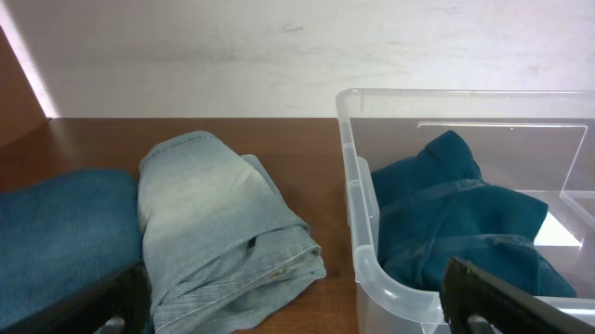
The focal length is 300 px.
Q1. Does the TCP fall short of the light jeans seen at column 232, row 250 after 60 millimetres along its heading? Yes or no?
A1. Yes.

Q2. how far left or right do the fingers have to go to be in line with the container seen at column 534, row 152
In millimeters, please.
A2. Approximately 290 millimetres to the right.

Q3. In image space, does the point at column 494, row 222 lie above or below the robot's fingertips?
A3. The point at column 494, row 222 appears above the robot's fingertips in the camera image.

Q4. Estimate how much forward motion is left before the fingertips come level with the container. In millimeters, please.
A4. The container is 269 millimetres ahead.

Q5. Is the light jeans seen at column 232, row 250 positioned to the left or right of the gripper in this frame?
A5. Left for the light jeans seen at column 232, row 250.

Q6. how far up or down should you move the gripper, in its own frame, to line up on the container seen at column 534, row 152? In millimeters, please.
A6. In the gripper frame, the vertical correction needed to align with the container seen at column 534, row 152 is 73 millimetres down.

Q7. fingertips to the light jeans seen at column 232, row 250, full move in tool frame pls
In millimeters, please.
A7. It's 56 millimetres to the left, 107 millimetres down and 131 millimetres forward.

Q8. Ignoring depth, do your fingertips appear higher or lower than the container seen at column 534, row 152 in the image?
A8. In the image, the fingertips appear lower than the container seen at column 534, row 152.

